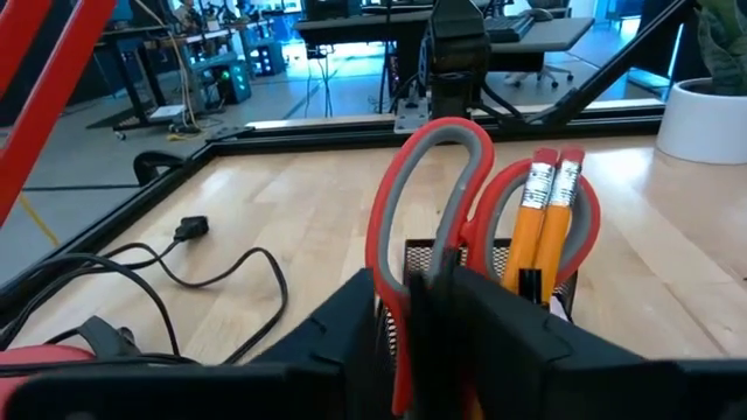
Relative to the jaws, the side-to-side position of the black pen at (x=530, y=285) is 3 cm to the right.
